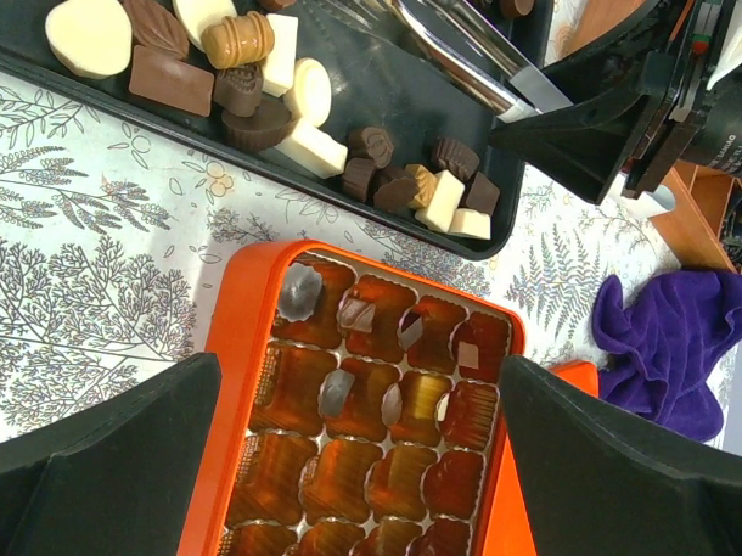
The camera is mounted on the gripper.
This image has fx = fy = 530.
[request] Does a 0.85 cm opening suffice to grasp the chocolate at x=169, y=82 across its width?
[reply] No.
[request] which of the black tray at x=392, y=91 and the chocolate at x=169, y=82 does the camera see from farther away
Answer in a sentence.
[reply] Of the black tray at x=392, y=91 and the chocolate at x=169, y=82, the more remote from the camera is the black tray.
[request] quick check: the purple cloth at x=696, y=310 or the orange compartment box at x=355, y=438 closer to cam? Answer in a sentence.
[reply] From the camera's viewpoint, the closer of the purple cloth at x=696, y=310 and the orange compartment box at x=355, y=438 is the orange compartment box.
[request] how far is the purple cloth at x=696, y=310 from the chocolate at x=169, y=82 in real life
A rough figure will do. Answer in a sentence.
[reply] Going straight from the chocolate at x=169, y=82 to the purple cloth at x=696, y=310 covers 56 cm.
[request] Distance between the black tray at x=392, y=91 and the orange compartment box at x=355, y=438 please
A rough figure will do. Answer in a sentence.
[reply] The segment joining the black tray at x=392, y=91 and the orange compartment box at x=355, y=438 has a length of 21 cm.
